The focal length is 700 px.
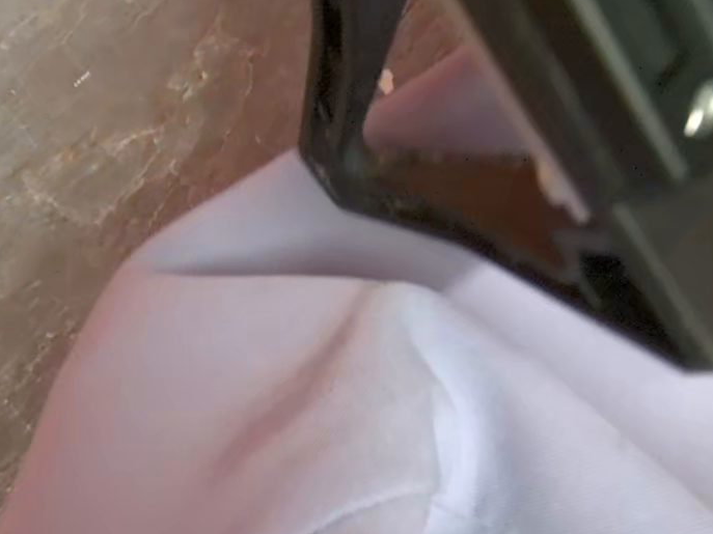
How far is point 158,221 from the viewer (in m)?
0.217

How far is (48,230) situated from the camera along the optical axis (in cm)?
21.9

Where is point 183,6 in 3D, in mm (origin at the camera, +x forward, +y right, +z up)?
(242, -58, 77)

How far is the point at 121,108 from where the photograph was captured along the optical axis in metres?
0.231

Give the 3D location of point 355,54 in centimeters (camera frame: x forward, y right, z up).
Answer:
(9.8, -0.1, 2.5)

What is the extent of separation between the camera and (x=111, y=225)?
0.218m

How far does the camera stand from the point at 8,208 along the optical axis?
22.3cm

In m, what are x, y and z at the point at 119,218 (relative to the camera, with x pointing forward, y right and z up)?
(0.218, -0.074, 0.013)

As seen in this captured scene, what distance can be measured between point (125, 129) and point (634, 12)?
196mm

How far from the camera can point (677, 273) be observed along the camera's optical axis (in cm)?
7.0

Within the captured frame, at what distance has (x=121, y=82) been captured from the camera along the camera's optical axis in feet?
0.770

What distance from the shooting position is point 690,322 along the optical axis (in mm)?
71

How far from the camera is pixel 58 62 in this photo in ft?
0.787
